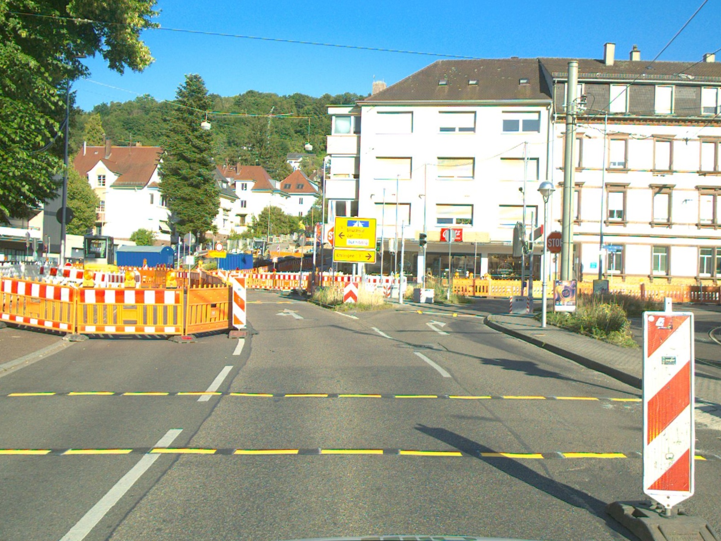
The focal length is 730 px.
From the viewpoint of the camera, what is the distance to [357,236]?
1147 inches

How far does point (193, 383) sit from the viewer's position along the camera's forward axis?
32.2 ft

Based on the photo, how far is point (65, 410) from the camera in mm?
7919

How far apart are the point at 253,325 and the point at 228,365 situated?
823 centimetres

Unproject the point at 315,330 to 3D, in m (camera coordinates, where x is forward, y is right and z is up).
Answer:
(18.39, -1.14, -1.43)

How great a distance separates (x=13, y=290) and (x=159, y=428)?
35.0ft

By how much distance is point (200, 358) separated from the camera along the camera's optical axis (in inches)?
489

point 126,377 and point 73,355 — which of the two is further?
point 73,355

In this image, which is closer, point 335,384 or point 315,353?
point 335,384

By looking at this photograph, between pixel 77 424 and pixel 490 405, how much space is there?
4431mm

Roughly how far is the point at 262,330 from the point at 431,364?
7.39 m

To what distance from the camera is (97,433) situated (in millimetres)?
6831

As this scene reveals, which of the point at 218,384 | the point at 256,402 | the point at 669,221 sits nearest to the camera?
the point at 256,402

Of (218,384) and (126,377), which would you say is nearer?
(218,384)

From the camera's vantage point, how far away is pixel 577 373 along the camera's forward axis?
36.4 ft

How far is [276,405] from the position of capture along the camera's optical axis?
8262 millimetres

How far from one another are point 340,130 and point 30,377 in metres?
42.4

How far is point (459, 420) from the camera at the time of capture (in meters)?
7.49

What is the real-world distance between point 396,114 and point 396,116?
5.7 inches

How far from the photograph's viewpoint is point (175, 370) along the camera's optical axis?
35.7 ft

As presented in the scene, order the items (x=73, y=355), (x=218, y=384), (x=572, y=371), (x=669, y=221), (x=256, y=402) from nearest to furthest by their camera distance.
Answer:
(x=256, y=402) < (x=218, y=384) < (x=572, y=371) < (x=73, y=355) < (x=669, y=221)

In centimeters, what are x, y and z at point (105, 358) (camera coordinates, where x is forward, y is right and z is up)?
(1224, -424, -140)

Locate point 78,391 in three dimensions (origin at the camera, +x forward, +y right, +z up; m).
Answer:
(9.08, -3.48, -1.42)
